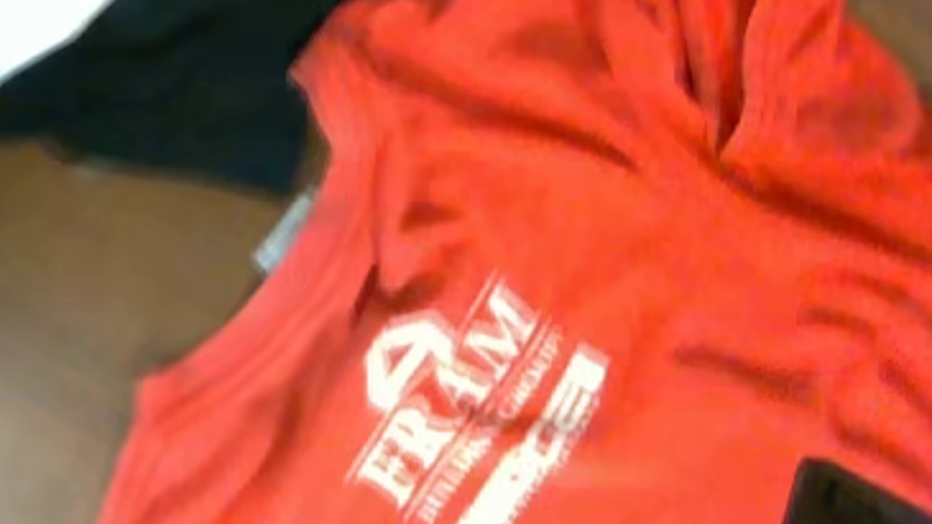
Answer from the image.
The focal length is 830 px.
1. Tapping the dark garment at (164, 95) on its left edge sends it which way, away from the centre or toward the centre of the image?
toward the centre
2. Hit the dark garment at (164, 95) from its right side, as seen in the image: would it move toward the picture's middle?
no
